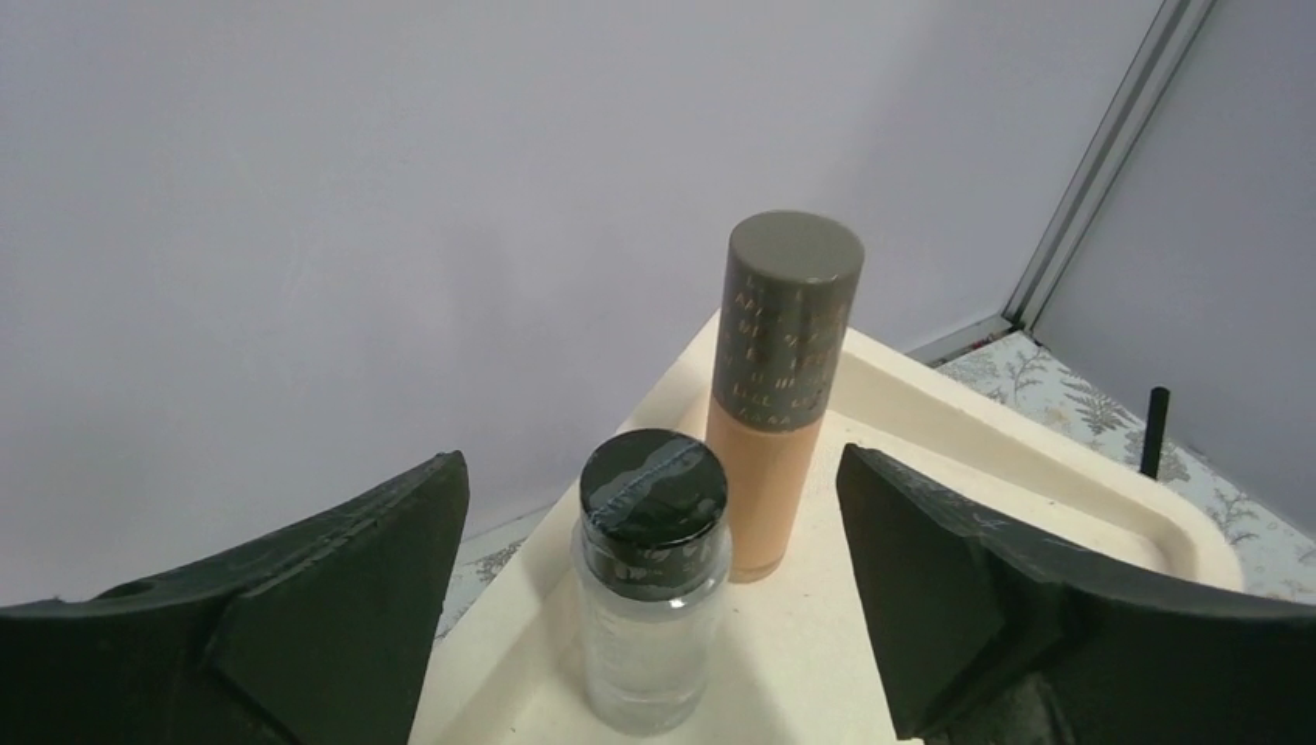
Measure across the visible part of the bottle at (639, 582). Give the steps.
Actual size: about 3.1 cm
Edges: (579, 582), (725, 582)
Size in pixels = 725 - 579 = 146 px
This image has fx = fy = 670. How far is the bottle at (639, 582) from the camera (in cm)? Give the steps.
Depth = focal length * actual size / size in pixels = 670 * 3.1 / 146 = 14.2 cm
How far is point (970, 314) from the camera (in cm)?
72.0
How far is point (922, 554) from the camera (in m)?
0.101
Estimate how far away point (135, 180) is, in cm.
25.6
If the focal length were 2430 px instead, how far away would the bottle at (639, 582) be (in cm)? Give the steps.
Depth = focal length * actual size / size in pixels = 2430 * 3.1 / 146 = 51.6 cm
